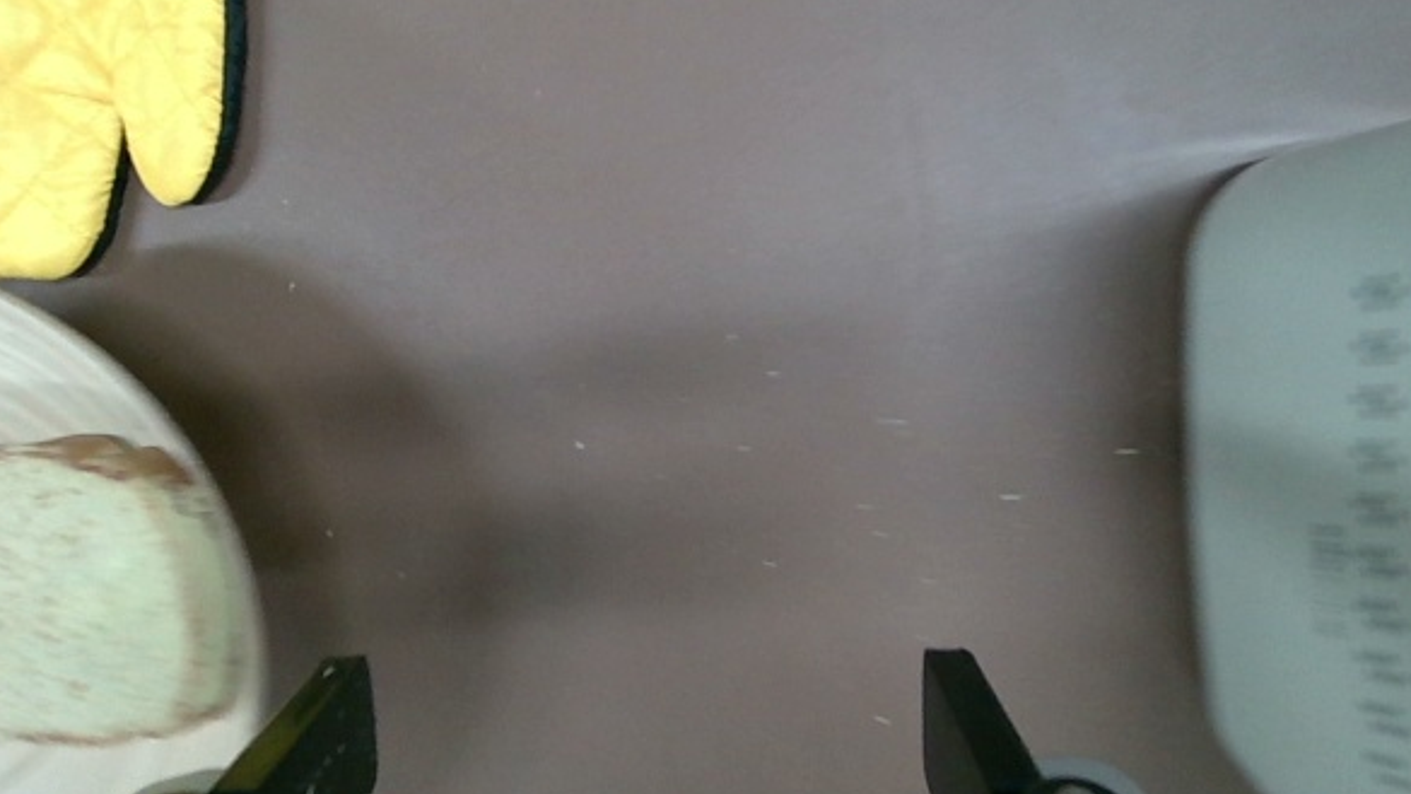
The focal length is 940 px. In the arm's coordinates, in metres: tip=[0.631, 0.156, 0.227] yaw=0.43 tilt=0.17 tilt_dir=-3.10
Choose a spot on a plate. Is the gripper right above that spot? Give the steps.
Plate: pixel (15, 380)
Where the gripper would land: (764, 442)
Gap right in the image ≈ -0.295 m
Gap up in the image ≈ 0.033 m
Image right, in the arm's axes = (cos(yaw), sin(yaw)) = (cos(0.43), sin(0.43)) = (0.909, 0.417)
Image up, in the arm's axes = (-sin(yaw), cos(yaw)) = (-0.417, 0.909)
Move = gap right · image right + gap up · image up = -0.295 · (0.909, 0.417) + 0.033 · (-0.417, 0.909) = (-0.282, -0.093) m
Target = tip + move = (0.631, 0.156) + (-0.282, -0.093) = (0.349, 0.063) m
Distance to move = √((-0.282)² + (-0.093)²) = 0.297 m
Lined up (within 0.02 m)? 0.297 ≥ 0.02, so no
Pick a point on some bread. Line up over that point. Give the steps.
Bread: pixel (85, 602)
Where the gripper would land: (764, 442)
Gap right in the image ≈ -0.241 m
Gap up in the image ≈ -0.046 m
Image right, in the arm's axes = (cos(yaw), sin(yaw)) = (cos(0.43), sin(0.43)) = (0.909, 0.417)
Image up, in the arm's axes = (-sin(yaw), cos(yaw)) = (-0.417, 0.909)
Move = gap right · image right + gap up · image up = -0.241 · (0.909, 0.417) + (-0.046) · (-0.417, 0.909) = (-0.200, -0.142) m
Target = tip + move = (0.631, 0.156) + (-0.200, -0.142) = (0.431, 0.014) m
Distance to move = √((-0.200)² + (-0.142)²) = 0.245 m
Lined up before moving (within 0.02 m)? 0.245 ≥ 0.02, so no
